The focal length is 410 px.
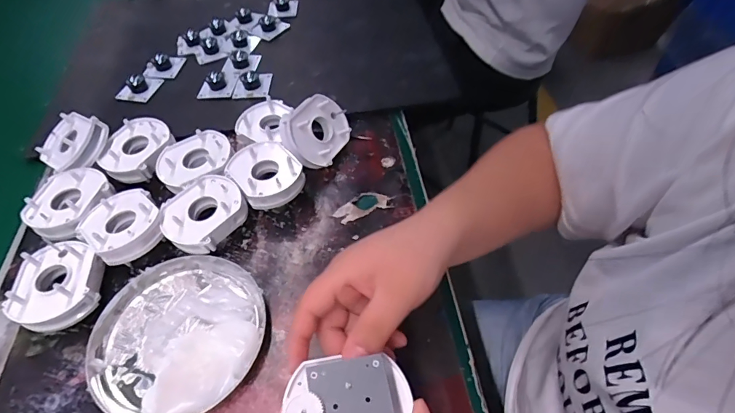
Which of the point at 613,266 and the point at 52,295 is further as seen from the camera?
the point at 52,295

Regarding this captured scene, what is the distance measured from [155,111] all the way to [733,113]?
0.525 m

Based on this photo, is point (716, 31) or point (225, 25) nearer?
point (225, 25)

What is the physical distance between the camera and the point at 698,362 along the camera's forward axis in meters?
0.209

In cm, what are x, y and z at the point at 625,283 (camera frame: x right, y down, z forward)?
(16.3, 4.9, 26.1)

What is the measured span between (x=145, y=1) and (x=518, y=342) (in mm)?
731

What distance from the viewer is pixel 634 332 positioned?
24.6 cm

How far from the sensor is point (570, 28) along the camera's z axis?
0.827 metres

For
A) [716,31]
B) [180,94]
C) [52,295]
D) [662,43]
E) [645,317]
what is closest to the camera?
[645,317]

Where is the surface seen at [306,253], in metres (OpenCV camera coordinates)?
(-0.053, 0.041, 0.363)

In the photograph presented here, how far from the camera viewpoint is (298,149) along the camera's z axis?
1.300 feet

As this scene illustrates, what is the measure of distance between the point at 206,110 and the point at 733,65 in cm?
47.2

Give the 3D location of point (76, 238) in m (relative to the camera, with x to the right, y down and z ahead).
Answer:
(-0.246, 0.027, 0.351)

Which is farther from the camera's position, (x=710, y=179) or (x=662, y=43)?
(x=662, y=43)

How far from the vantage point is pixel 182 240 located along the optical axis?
345 millimetres

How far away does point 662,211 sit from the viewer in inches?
9.28

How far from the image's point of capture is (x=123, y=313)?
336mm

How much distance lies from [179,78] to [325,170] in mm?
252

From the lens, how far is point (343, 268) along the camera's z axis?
0.259 m

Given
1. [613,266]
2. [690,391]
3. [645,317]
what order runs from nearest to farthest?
[690,391]
[645,317]
[613,266]

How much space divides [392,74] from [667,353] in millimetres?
394

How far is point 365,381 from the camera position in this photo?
220mm

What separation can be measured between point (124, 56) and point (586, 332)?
621mm
